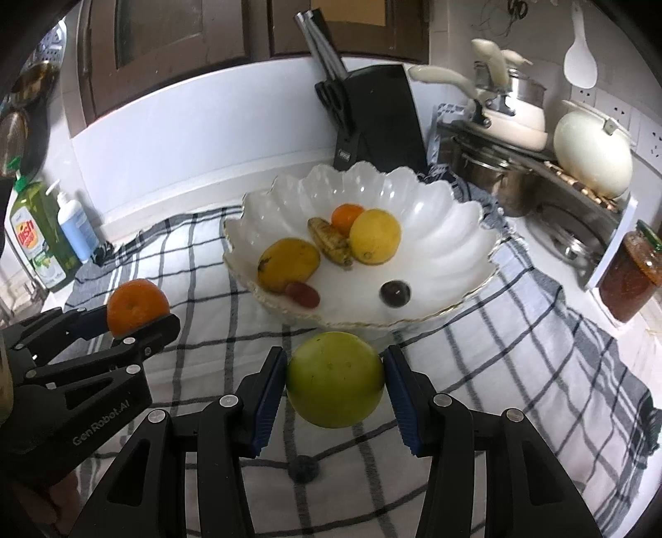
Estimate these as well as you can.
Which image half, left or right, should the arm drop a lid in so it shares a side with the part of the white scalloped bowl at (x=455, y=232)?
Right.

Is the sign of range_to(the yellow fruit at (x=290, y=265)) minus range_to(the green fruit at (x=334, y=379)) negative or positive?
Positive.

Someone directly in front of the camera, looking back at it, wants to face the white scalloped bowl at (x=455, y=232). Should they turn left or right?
Left.

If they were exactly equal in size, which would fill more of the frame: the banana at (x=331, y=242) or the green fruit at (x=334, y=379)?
The green fruit.

